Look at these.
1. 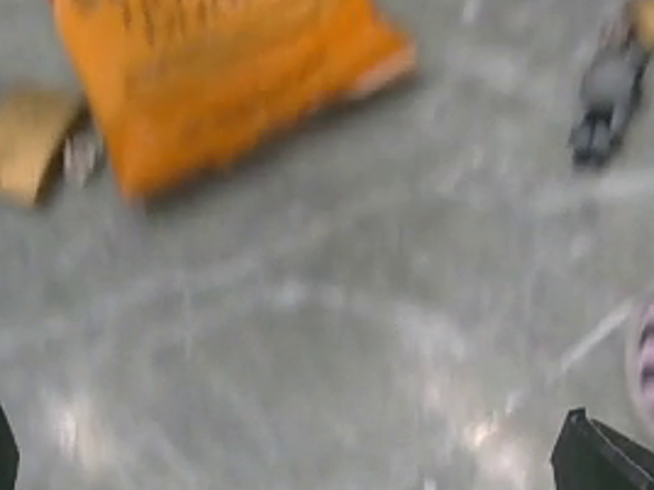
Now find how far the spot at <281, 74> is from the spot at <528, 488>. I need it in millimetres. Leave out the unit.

247

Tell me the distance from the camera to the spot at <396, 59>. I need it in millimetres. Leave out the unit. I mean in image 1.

497

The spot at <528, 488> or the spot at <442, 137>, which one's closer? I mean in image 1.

spot at <528, 488>

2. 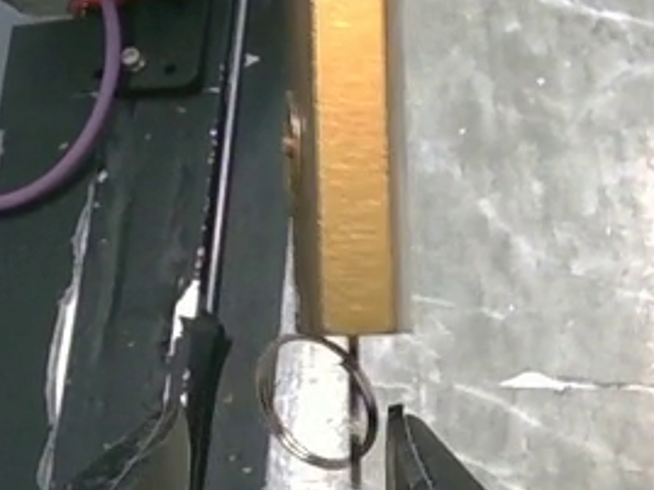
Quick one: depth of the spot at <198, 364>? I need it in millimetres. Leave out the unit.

448

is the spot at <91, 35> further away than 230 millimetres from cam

Yep

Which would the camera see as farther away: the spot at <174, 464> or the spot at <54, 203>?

spot at <54, 203>

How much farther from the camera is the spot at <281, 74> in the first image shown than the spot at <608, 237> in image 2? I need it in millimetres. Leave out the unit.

84

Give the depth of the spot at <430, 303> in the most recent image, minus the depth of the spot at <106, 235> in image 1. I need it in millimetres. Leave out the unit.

-87

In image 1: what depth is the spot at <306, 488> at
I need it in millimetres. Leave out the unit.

444

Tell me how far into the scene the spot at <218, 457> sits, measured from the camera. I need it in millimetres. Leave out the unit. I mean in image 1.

460

